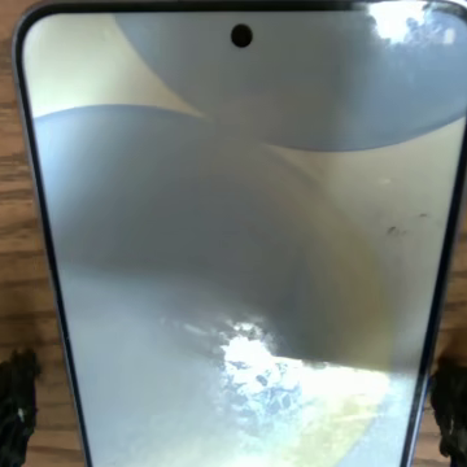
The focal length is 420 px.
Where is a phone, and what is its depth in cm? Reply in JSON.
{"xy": [249, 129], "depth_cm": 7.6}
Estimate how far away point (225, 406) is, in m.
0.099
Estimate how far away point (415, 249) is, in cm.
8.4
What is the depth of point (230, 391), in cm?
9.7
